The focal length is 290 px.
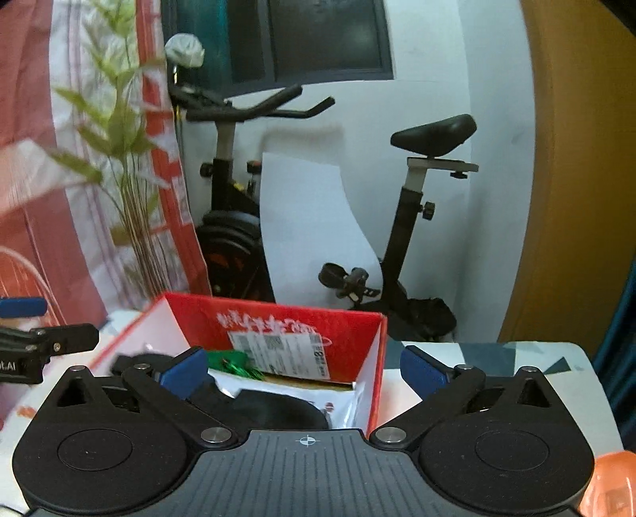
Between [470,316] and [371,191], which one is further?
[371,191]

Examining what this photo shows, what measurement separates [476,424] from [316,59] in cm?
132.8

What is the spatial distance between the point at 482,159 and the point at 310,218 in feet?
1.994

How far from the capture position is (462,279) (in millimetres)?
1080

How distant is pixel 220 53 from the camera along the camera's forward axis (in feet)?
3.617

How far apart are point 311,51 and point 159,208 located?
900 mm

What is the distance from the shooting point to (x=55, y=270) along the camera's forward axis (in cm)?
44.4

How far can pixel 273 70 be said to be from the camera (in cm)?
104.0

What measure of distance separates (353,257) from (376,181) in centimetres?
34.6

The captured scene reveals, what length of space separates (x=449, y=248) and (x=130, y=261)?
1.110 m

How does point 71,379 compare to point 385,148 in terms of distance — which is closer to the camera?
point 71,379

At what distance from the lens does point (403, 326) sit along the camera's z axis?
104.3cm

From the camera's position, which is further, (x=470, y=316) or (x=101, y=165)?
(x=470, y=316)

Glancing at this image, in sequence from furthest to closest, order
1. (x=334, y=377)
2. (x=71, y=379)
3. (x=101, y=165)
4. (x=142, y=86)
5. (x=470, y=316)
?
(x=470, y=316), (x=142, y=86), (x=101, y=165), (x=334, y=377), (x=71, y=379)

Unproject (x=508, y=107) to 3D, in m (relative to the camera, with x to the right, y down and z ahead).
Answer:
(0.492, -0.407, 0.496)

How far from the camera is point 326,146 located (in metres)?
1.032

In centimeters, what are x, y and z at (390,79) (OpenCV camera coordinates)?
(31.2, -70.7, 85.6)

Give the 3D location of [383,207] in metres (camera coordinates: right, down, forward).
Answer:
(0.302, -0.264, 1.069)

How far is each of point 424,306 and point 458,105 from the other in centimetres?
81.4

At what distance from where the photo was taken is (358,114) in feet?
3.105

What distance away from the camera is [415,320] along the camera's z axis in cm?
111.3

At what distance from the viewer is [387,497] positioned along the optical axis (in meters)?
0.039

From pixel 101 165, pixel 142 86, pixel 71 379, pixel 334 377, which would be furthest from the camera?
pixel 142 86
